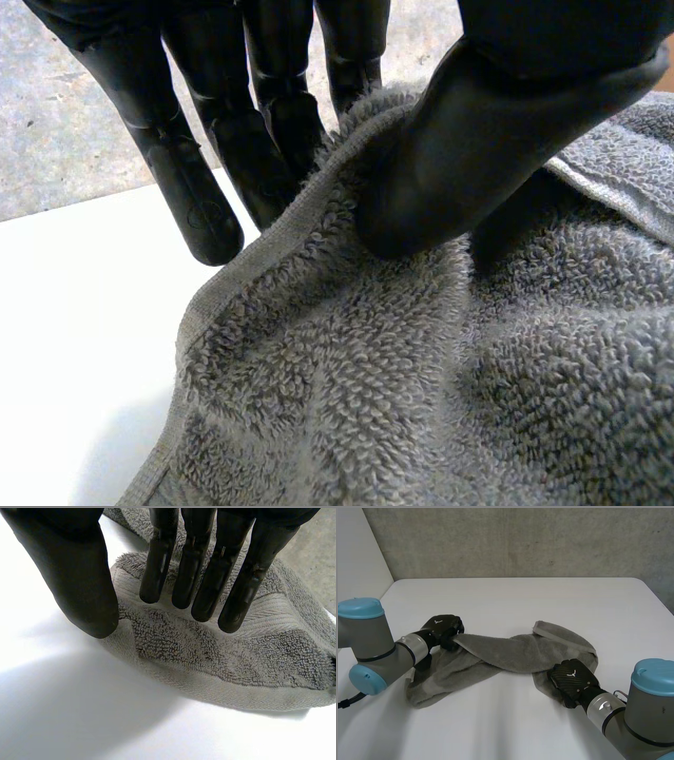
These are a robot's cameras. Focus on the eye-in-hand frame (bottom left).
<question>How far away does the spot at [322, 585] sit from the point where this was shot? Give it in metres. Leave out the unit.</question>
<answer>0.573</answer>
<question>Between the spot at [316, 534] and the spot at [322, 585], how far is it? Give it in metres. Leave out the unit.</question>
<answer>0.139</answer>
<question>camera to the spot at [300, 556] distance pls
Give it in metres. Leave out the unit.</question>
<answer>0.596</answer>
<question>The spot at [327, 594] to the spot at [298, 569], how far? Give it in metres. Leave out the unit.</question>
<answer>0.107</answer>
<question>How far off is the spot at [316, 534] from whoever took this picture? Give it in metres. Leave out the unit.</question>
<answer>0.564</answer>
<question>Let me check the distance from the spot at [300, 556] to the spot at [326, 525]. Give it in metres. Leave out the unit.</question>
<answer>0.088</answer>
